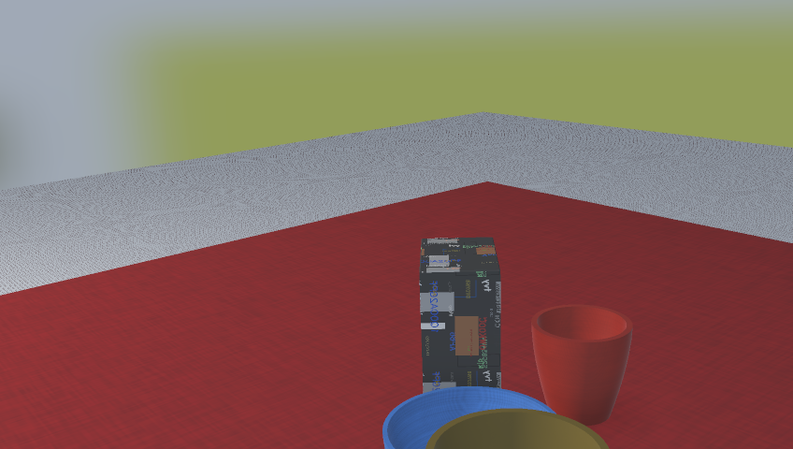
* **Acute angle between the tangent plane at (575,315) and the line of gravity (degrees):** 4 degrees
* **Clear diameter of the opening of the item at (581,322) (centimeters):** 7.0 centimetres
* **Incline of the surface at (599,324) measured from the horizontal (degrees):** 84 degrees
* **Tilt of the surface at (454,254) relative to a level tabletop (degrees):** 0 degrees
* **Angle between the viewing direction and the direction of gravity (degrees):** 75 degrees
